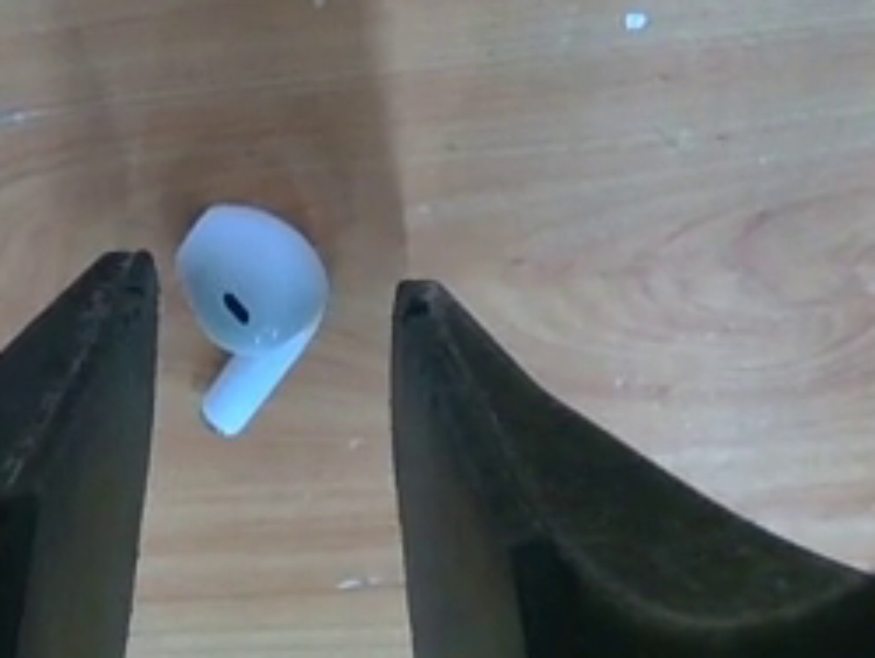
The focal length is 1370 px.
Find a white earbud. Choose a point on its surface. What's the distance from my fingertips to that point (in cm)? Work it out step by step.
Where the fingertips would meet: pixel (263, 301), depth ≈ 14.9 cm
White earbud: pixel (253, 278), depth ≈ 14.9 cm
Ahead = object depth − fingertip depth = 14.9 − 14.9 = 0.0 cm
Right of the fingertips ≈ -0.1 cm
Down from the fingertips ≈ -0.3 cm
Straight-line distance = √(ahead² + right² + down²) = √(0.0² + (-0.1)² + (-0.3)²) = 0.3 cm
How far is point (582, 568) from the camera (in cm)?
7.1
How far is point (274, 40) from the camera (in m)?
0.14
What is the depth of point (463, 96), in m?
0.14
